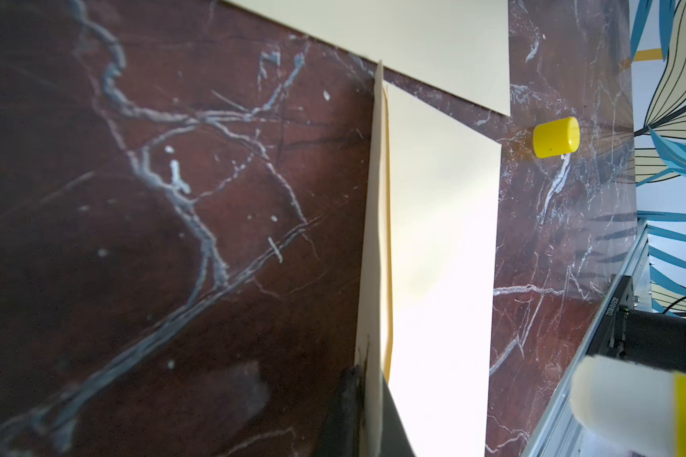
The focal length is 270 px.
### If the envelope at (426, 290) is to end up where the yellow cap at (555, 135) is now, must it go left or right in the camera view?
Right

### From the camera's view, which side of the envelope should you push, left or right, to slide it toward the yellow cap at (555, 135)?
Left

### Suppose you tipped the photo onto its side so its top edge faced right. Which of the envelope or the yellow cap at (555, 135) would sit nearer the left edge?
The envelope

### If the camera fired its flash, would the yellow cap at (555, 135) catch more of that light than the envelope?
No

